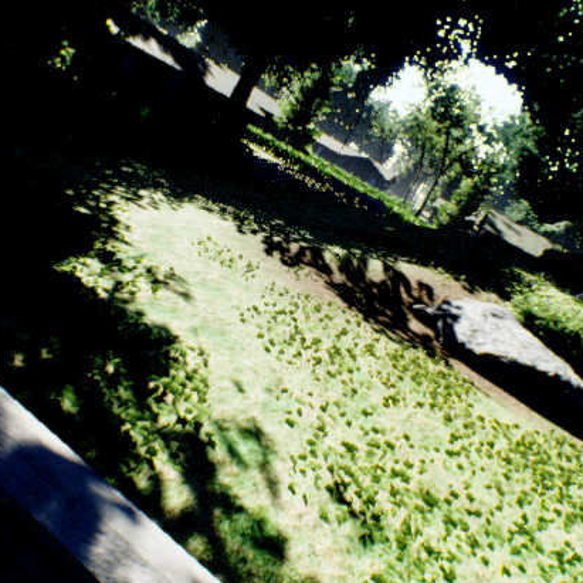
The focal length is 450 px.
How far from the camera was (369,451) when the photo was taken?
535 centimetres

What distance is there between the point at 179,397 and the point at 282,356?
7.63 ft

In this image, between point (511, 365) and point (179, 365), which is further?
point (511, 365)

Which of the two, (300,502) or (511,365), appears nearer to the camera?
(300,502)

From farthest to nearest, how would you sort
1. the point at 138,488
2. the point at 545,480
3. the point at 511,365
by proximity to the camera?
the point at 511,365, the point at 545,480, the point at 138,488

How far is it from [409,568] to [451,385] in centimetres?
512

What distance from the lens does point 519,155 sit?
37231mm

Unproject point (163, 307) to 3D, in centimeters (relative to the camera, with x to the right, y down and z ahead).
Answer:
(-168, 19, 598)

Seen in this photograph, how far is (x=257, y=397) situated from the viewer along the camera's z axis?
5.22 metres

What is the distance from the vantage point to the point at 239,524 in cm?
355

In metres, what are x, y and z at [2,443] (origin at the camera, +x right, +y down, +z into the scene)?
(-1.31, 0.68, 2.10)

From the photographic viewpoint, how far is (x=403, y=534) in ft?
14.6

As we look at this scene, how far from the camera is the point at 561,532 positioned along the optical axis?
20.0ft

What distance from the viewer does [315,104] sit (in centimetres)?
6858

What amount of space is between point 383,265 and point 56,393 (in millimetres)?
10798

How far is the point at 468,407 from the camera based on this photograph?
8435 millimetres

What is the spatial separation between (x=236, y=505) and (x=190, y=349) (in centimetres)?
210

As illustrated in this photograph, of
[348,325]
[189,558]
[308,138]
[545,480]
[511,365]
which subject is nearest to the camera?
[189,558]

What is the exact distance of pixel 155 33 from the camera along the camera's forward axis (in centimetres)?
3909

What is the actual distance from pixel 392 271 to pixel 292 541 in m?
10.2

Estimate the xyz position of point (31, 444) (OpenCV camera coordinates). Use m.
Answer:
(-1.20, 0.70, 2.14)

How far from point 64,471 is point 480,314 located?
11544 mm

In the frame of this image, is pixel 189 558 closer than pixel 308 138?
Yes
